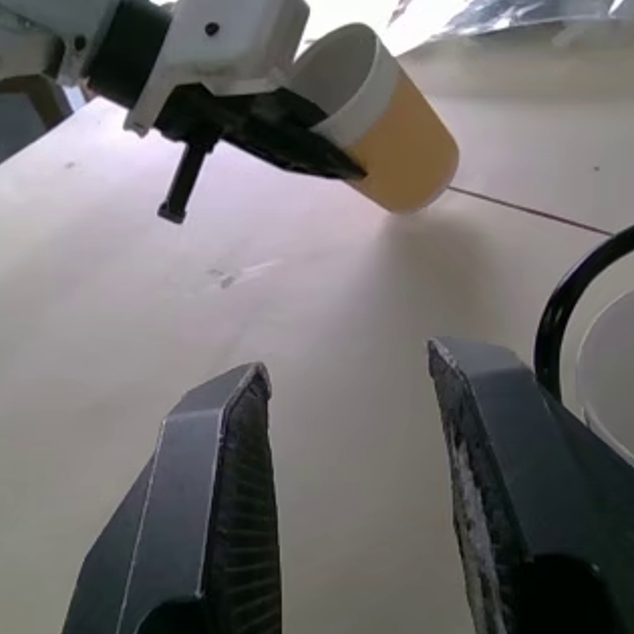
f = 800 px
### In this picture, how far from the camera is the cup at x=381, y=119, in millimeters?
389 mm or so.

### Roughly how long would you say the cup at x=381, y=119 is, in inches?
It's 4.1 in long.

